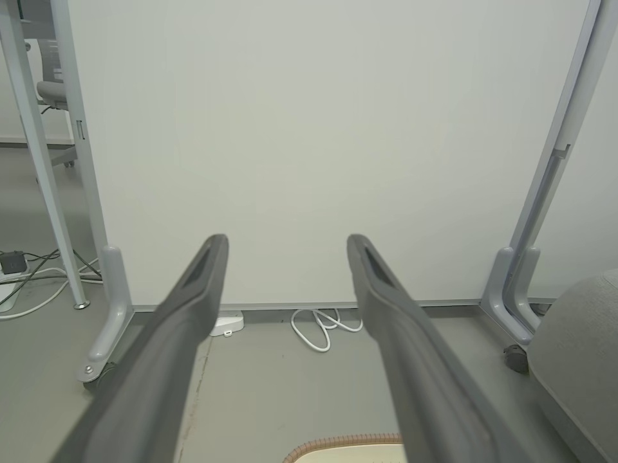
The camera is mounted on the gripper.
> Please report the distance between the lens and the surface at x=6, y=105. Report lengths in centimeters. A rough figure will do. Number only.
241
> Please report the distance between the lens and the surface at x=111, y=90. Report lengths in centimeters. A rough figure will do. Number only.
54
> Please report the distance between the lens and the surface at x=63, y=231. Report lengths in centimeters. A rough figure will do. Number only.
78
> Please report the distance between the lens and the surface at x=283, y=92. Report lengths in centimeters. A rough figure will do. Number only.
58
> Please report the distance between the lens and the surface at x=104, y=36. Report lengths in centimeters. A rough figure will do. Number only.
51
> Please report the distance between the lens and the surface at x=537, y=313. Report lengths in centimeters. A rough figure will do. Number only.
90
